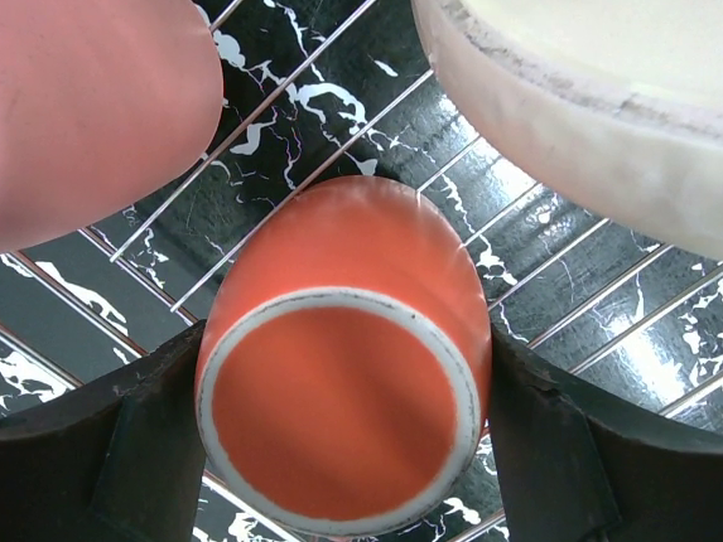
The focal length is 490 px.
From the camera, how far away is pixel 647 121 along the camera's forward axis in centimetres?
6.3

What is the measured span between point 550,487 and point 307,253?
65 mm

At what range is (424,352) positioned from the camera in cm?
9.2

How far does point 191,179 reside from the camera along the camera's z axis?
206mm

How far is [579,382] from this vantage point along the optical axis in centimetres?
10.0

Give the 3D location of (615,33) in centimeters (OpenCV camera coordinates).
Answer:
(3.7, -3.4, 7.1)

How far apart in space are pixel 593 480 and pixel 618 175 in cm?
4.6

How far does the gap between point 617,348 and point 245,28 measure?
22.9 cm

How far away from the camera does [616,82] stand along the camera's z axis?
0.067m

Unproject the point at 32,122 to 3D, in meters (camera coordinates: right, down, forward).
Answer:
(-0.052, -0.024, 0.078)

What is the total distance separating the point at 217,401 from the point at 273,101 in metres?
0.138

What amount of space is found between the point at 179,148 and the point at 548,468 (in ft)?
0.410

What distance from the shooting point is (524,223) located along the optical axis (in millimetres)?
222

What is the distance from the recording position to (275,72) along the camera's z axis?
0.632 ft

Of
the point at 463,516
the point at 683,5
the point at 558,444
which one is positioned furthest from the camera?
the point at 463,516

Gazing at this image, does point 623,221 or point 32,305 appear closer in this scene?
point 623,221

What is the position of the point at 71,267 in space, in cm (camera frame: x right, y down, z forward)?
(-13.0, -0.1, 21.9)

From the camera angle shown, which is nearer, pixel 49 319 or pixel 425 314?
pixel 425 314

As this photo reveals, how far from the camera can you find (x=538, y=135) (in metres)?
0.078

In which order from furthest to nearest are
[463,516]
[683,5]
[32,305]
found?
[463,516] > [32,305] > [683,5]

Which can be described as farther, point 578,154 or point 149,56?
point 149,56

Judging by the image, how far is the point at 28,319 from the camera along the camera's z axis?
22.8cm

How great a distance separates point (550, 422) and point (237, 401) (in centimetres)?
6.0
